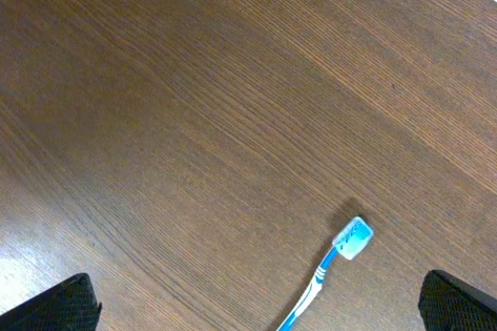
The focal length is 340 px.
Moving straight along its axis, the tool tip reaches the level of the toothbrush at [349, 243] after 0.186 metres.
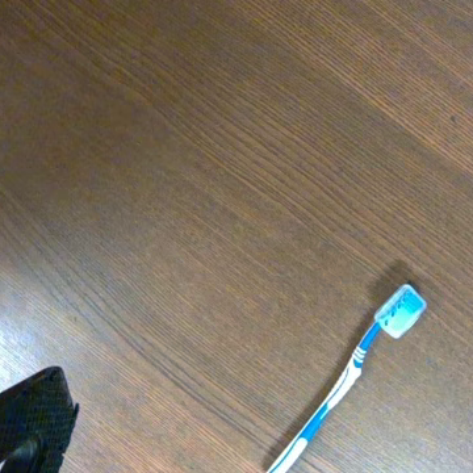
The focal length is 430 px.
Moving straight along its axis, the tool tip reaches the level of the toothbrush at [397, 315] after 0.188 metres.
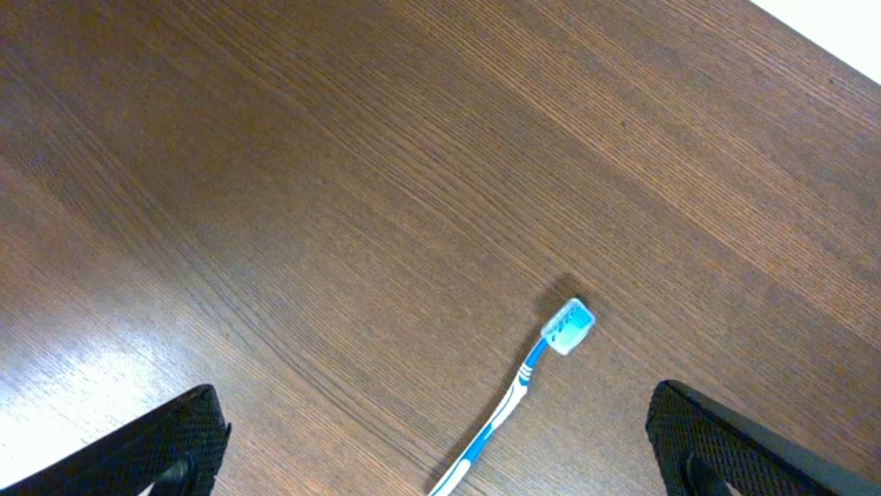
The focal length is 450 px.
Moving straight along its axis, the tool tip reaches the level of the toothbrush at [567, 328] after 0.189 metres.
